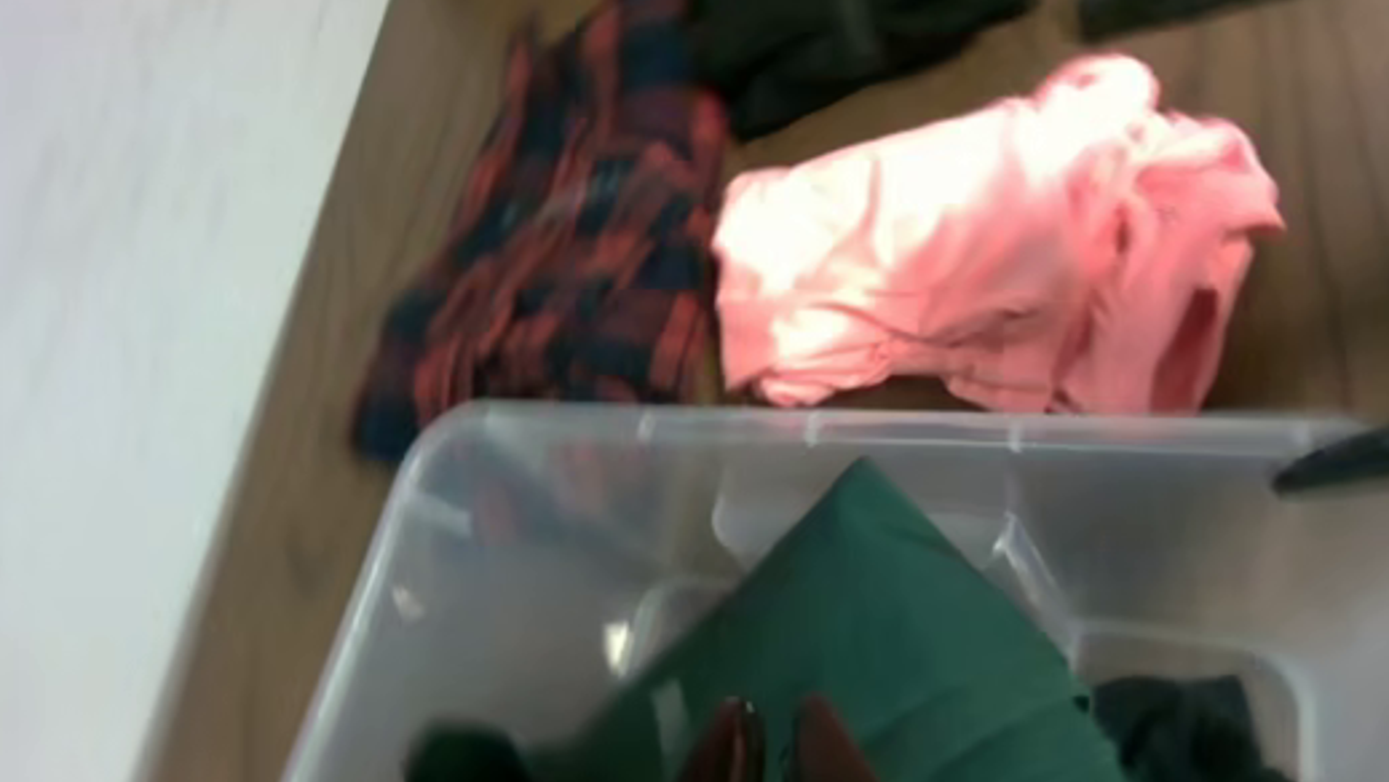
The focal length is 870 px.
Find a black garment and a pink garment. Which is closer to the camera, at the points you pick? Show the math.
Black garment: pixel (814, 17), depth: about 43.2 cm
Pink garment: pixel (1004, 253), depth: about 32.7 cm
Depths: 32.7 < 43.2
Answer: pink garment
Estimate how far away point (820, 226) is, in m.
0.382
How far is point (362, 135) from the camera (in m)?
0.648
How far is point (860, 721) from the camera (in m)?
0.202
